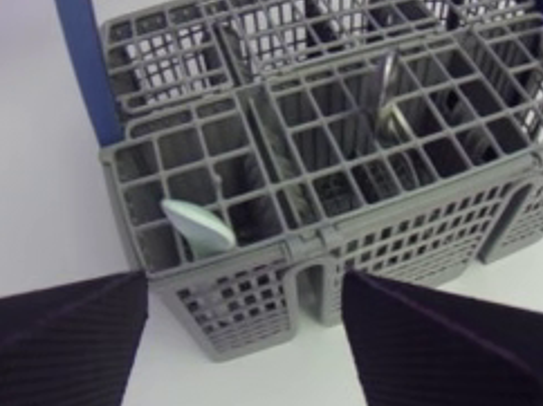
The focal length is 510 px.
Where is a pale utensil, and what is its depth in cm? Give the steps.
Pixel: (194, 227)
Edge pixels: (180, 200), (222, 253)
Apparent size = sqrt((222 - 180)^2 + (253 - 200)^2) = 68 px
Real size ≈ 2.2 cm
Distance = focal length * real size / apparent size = 510 * 2.2 / 68 = 16.5 cm
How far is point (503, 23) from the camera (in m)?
0.211
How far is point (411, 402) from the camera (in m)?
0.080
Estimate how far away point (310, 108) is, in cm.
20.2
